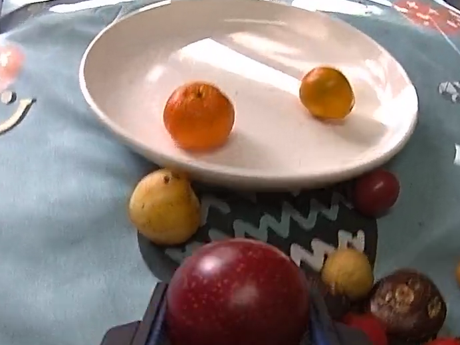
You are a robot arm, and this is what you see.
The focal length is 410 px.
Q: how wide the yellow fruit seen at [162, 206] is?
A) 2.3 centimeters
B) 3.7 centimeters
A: B
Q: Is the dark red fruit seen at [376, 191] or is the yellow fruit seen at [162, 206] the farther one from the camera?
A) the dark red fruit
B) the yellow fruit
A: A
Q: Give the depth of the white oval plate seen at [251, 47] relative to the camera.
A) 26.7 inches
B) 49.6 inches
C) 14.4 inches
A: C
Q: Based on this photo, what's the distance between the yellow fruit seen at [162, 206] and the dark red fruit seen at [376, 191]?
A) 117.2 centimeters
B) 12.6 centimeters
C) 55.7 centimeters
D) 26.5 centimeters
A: B
